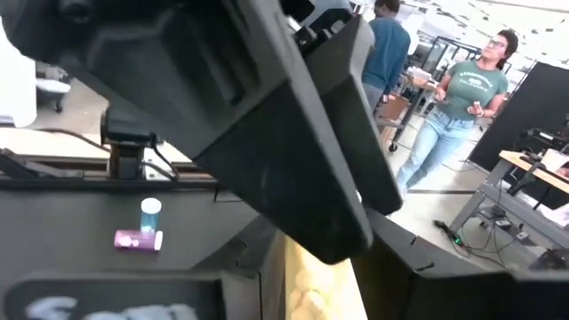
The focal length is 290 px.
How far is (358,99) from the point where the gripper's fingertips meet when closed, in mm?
44

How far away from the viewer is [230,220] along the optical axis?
546 mm

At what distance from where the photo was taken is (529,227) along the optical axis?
2.257m

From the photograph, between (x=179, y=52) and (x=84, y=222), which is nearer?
(x=179, y=52)

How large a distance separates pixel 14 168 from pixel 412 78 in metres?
3.645

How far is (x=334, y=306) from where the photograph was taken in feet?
0.288

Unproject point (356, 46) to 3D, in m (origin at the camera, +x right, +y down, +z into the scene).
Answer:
(0.028, -0.045, 0.111)

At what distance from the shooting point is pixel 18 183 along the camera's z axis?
43.7 cm

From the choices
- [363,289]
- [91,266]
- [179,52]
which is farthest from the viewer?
[91,266]

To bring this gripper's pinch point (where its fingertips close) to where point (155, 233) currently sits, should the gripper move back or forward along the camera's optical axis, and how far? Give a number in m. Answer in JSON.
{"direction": "forward", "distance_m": 0.328}

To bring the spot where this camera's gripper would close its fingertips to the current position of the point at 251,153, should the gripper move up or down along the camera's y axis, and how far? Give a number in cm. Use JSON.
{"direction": "up", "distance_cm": 2.0}

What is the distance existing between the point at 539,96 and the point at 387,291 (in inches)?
185.22

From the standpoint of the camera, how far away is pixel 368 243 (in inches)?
2.68

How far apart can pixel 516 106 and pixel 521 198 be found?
1805 mm

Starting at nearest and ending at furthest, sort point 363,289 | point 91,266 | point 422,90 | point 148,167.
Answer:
point 363,289, point 91,266, point 148,167, point 422,90

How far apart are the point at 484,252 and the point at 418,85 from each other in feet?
6.530

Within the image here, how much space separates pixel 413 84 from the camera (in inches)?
135.32

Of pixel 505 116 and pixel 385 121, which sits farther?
pixel 505 116

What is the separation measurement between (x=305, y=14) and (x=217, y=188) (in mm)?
516

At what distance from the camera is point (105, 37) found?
0.056 meters

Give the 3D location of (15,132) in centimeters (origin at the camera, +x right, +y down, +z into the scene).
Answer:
(-52.6, -5.8, 55.3)

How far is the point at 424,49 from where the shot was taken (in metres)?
4.098

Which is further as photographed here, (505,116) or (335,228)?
(505,116)

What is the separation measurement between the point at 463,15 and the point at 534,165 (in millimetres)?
3204

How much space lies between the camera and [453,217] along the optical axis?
9.355ft

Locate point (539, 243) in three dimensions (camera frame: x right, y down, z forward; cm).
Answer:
(197.1, 63.3, 221.0)

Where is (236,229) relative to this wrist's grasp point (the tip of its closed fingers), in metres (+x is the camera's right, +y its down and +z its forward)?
(-0.102, 0.107, 0.421)
